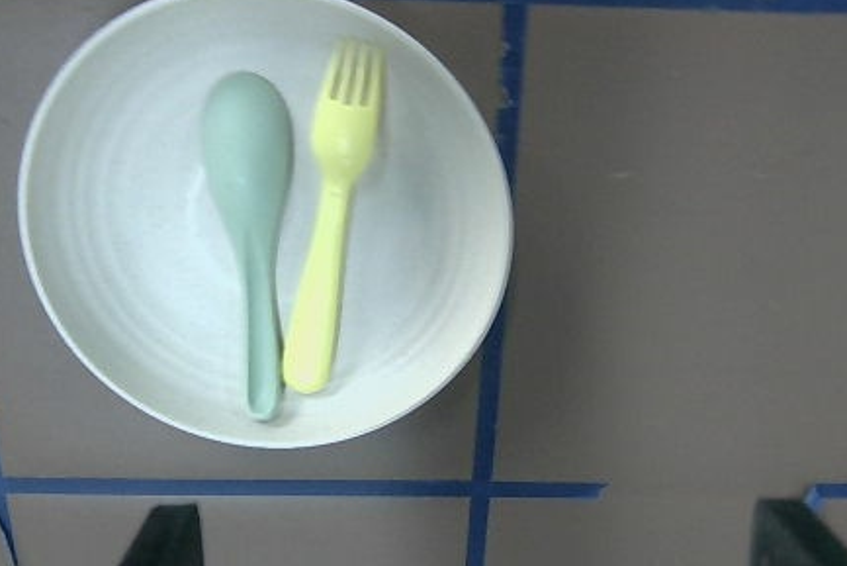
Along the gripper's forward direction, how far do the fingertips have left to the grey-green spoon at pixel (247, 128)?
21.9 cm

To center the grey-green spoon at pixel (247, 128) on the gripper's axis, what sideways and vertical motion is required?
left by 8.1 cm / up by 6.1 cm

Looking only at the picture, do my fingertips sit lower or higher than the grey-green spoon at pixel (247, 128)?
lower

